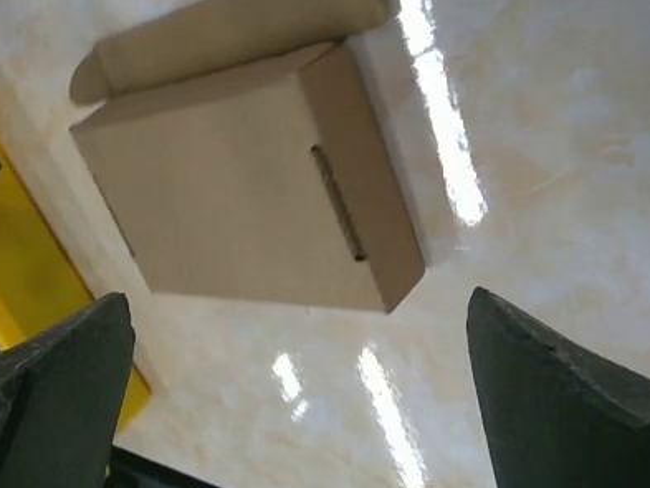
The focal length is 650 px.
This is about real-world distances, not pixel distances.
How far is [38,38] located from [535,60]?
0.230 meters

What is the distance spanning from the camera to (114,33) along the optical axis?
10.19 inches

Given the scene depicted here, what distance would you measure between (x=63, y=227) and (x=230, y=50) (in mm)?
198

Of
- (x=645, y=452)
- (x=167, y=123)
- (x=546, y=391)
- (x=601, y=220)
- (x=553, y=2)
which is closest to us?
(x=645, y=452)

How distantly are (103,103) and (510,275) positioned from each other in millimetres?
188

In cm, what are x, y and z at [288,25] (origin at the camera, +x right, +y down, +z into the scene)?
(-1.2, -7.0, 20.6)

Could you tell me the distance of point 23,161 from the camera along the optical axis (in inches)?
14.23

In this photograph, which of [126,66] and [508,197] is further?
[126,66]

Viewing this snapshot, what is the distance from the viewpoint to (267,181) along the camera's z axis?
20.6 centimetres

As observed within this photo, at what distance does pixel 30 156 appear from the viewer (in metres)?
0.353

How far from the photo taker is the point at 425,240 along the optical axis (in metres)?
0.219

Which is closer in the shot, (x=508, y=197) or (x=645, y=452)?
(x=645, y=452)

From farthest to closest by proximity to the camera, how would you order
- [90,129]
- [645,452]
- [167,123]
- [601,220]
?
1. [90,129]
2. [167,123]
3. [601,220]
4. [645,452]

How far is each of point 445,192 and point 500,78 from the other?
0.140ft

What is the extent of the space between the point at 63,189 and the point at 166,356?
11.1cm

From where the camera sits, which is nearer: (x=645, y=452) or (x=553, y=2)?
(x=645, y=452)

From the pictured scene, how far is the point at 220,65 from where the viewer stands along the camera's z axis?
23.3cm

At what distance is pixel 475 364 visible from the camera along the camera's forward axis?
14.5cm

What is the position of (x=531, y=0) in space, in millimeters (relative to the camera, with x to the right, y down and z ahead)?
(52, -61, 159)

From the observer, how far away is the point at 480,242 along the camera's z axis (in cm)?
20.6

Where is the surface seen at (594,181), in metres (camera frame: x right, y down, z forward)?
(0.072, -0.017, 0.174)

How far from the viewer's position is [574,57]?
0.160 m

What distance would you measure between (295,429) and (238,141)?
182 mm
